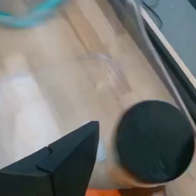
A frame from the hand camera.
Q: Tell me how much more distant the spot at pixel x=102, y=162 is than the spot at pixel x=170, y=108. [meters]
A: 0.097
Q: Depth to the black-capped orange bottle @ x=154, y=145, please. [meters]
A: 0.105
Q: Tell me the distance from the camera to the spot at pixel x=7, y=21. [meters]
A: 0.279
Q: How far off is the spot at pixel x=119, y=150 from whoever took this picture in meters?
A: 0.105
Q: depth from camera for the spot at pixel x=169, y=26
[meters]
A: 1.397
